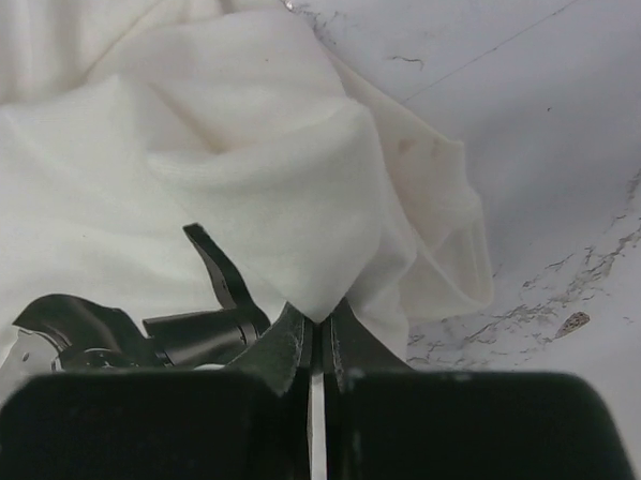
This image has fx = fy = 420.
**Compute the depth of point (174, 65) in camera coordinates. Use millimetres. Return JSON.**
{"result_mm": 141}

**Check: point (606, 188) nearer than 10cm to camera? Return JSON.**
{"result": false}

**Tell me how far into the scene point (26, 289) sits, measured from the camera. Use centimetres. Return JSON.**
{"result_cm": 16.1}

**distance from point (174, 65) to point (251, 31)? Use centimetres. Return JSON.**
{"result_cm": 2.9}

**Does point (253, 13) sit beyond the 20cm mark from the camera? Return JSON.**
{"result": false}

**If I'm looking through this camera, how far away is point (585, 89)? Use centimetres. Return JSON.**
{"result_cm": 14.1}

